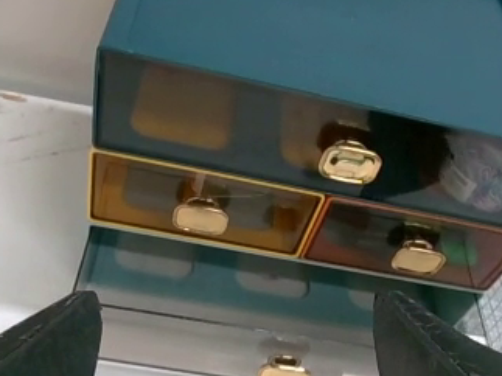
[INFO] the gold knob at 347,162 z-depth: 15.3 in
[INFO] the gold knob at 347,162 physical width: 1.5 in
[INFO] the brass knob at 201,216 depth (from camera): 16.9 in
